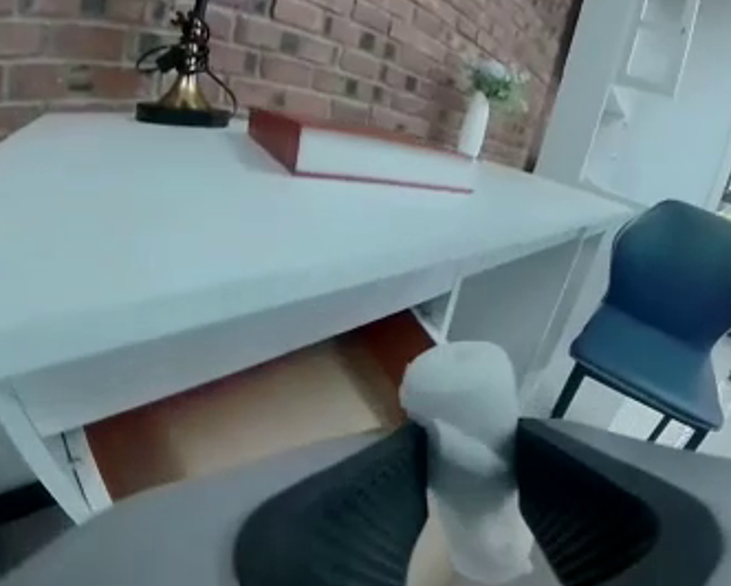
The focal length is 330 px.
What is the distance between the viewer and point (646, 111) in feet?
5.537

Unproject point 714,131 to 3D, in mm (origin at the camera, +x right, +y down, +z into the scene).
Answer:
(2427, -1171, 1364)

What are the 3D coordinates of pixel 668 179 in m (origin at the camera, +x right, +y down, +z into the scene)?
(2.206, -0.845, 1.714)

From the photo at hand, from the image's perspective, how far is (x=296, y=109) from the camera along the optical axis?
26.48 inches

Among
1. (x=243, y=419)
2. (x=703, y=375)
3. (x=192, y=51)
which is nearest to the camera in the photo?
(x=243, y=419)

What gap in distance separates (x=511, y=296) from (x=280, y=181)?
0.715 meters

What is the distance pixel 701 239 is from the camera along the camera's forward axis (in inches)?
24.92

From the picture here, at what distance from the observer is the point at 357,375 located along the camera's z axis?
0.373 metres

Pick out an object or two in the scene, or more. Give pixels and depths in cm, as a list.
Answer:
- small vase (474,117): 85.7 cm

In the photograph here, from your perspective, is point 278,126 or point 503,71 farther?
point 503,71

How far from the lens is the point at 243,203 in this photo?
175 mm

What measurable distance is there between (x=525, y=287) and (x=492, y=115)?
2.607 feet

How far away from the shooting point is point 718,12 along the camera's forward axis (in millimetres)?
1025

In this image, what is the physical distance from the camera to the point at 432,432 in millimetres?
106

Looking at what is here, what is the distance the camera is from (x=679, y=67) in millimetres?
809

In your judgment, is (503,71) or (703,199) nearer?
(503,71)

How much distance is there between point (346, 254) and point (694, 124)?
2929mm

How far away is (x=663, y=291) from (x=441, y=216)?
3.065 feet
